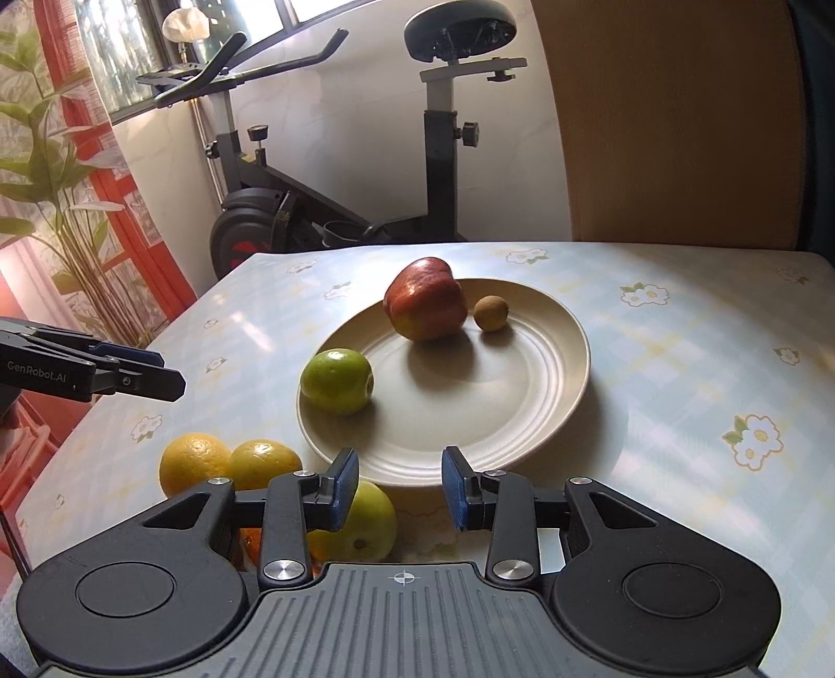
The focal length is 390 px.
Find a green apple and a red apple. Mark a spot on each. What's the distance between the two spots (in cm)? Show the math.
Green apple: pixel (336, 380), depth ≈ 24.4 cm
Red apple: pixel (425, 297), depth ≈ 26.7 cm
Gap in the image plane ≈ 8.1 cm
Depth gap = 26.7 - 24.4 = 2.3 cm
Total distance = sqrt(gap in the image plane^2 + depth gap^2) = sqrt(8.1^2 + 2.3^2) = 8.4 cm
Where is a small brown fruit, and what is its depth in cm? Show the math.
Location: (491, 313)
Edge pixels: (491, 295), (491, 332)
Span in pixels = 332 - 295 = 37 px
True span ≈ 2.8 cm
Depth = focal length * true span / span in pixels = 390 * 2.8 / 37 = 29.5 cm
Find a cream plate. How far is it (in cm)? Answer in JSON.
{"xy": [522, 397], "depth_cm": 23.6}
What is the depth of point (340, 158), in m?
1.077
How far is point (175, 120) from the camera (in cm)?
100.2
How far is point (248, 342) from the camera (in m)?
0.403
